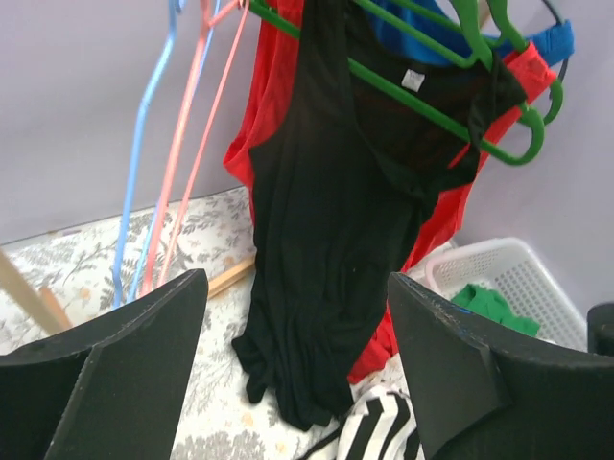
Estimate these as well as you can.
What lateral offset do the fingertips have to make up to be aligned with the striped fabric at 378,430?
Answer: Estimate: 10.2 centimetres right.
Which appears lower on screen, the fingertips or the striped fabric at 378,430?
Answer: In the photo, the striped fabric at 378,430 appears lower than the fingertips.
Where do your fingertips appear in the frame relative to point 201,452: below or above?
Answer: In the frame, the fingertips are above point 201,452.
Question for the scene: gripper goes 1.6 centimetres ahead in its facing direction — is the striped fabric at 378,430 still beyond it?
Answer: yes
